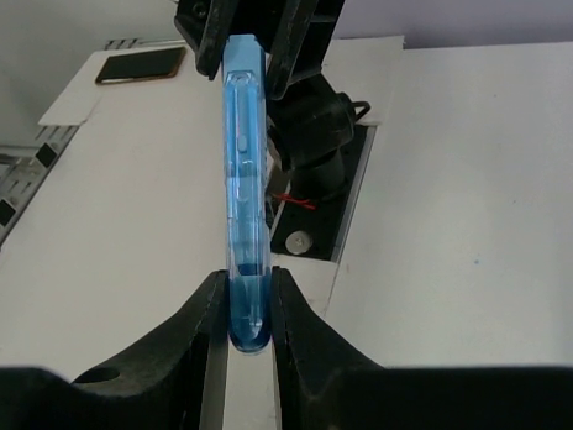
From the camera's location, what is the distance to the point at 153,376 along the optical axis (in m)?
0.07

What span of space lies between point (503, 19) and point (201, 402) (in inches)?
27.76

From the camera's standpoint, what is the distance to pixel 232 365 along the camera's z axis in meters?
0.47

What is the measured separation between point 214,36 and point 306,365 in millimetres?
127

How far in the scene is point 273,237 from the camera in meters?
0.55

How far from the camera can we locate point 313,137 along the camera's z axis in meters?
0.46

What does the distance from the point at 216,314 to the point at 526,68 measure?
0.62 metres

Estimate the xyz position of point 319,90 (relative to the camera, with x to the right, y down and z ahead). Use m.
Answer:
(0.031, -0.118, 0.467)

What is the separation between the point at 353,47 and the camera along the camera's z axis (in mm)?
722

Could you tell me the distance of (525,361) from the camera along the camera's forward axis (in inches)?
16.05

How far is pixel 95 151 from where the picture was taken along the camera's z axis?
75.6 centimetres

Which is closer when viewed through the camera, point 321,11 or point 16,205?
point 321,11

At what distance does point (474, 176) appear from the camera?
1.752 ft

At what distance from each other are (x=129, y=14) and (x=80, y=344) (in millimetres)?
643

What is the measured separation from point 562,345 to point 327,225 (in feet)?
0.80

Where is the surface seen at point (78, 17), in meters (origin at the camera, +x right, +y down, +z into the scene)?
(-0.419, -0.396, 0.962)

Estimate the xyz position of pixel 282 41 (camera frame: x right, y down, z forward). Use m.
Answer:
(-0.002, -0.057, 0.159)

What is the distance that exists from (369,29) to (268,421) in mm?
559

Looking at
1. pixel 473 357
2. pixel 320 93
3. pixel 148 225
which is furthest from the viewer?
pixel 148 225

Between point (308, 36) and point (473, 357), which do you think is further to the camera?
point (473, 357)

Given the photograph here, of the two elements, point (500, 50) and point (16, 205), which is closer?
point (500, 50)

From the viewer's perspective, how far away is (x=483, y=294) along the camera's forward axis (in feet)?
1.48

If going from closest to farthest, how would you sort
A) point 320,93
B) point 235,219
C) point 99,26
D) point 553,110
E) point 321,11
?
1. point 235,219
2. point 321,11
3. point 320,93
4. point 553,110
5. point 99,26
